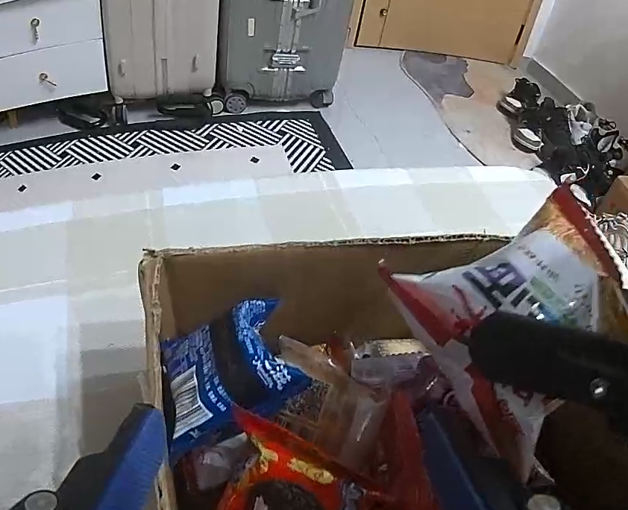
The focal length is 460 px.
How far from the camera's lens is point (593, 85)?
7.015 feet

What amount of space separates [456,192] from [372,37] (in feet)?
6.378

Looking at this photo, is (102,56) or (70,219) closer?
(70,219)

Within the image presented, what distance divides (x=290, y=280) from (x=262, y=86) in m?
1.474

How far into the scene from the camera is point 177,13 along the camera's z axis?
1.294 meters

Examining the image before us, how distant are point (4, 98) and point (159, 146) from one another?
0.612 meters

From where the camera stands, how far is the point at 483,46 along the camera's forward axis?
2394 millimetres

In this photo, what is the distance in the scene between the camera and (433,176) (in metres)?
0.544

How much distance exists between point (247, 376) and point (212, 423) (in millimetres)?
27

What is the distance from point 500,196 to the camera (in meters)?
0.542

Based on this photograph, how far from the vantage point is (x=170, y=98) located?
153.3 centimetres

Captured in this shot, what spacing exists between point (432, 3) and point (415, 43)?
254 millimetres

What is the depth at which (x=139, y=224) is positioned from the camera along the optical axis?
1.326ft

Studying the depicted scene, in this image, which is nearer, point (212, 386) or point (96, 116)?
point (212, 386)

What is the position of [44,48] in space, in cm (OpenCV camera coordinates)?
(-85.6, -69.3, 119.2)

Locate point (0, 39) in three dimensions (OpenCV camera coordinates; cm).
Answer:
(-98.2, -71.7, 109.5)

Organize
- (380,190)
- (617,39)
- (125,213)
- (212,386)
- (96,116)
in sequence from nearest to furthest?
(212,386) < (125,213) < (380,190) < (96,116) < (617,39)

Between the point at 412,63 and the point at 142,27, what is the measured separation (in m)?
1.410

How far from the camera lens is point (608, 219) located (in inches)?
55.38

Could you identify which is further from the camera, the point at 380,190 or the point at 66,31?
the point at 66,31

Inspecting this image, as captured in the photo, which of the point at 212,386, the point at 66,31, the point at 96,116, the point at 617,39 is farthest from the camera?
the point at 617,39

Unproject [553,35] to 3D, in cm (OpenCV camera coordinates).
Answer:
(149.5, -139.6, 234.6)

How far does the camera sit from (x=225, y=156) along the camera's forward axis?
55.28 inches
